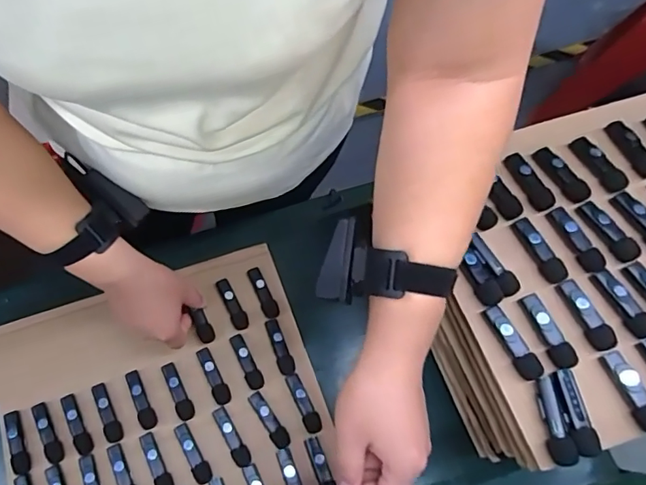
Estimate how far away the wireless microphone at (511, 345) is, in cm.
42.2
